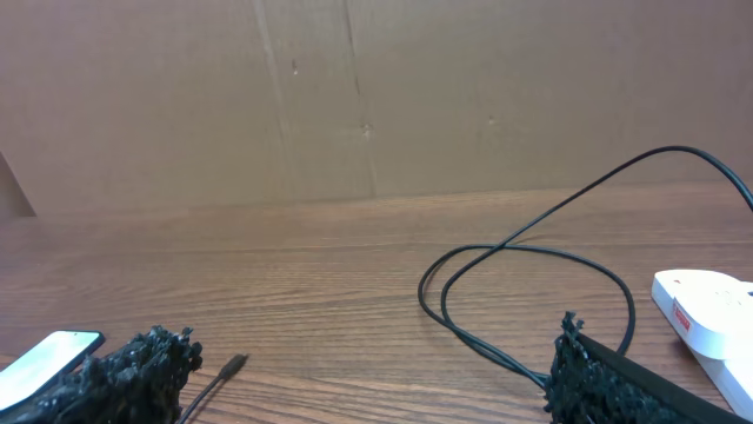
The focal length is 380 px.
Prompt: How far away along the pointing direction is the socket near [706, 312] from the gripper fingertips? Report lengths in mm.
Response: 138 mm

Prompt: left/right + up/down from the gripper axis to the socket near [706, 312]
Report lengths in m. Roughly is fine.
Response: 0.23 m right, 0.10 m down

